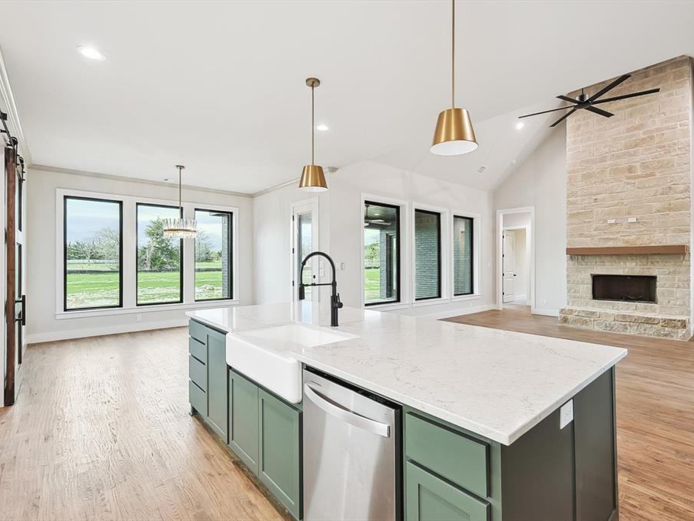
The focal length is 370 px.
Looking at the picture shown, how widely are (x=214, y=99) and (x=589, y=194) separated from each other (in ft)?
21.0

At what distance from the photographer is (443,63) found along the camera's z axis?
8.54 ft

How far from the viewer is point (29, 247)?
5408 millimetres

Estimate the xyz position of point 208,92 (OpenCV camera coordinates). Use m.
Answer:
(-1.16, -1.41, 3.12)

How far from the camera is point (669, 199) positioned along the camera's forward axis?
5.57 meters

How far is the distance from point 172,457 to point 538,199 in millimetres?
8008

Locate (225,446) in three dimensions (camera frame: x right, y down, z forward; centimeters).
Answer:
(-81, 125, 249)

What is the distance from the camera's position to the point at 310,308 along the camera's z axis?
295 centimetres

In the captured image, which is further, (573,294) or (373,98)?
(573,294)

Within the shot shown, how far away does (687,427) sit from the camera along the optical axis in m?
2.61

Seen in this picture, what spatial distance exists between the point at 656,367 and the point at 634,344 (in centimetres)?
130

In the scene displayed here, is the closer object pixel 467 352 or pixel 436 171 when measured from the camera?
pixel 467 352

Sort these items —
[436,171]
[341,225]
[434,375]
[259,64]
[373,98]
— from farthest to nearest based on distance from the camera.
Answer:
1. [436,171]
2. [341,225]
3. [373,98]
4. [259,64]
5. [434,375]

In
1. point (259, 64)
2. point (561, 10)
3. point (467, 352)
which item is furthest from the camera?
point (259, 64)

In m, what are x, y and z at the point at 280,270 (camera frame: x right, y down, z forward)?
(-1.22, 0.18, 6.82)

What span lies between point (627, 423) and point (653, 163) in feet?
16.4

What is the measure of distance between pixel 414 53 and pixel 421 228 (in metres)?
4.99

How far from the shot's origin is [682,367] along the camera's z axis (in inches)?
158

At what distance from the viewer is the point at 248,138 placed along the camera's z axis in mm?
4284

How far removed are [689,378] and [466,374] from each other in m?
3.97

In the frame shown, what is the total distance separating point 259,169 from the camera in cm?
571

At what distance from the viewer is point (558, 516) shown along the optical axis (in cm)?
117

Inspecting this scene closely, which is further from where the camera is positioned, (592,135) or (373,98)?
(592,135)
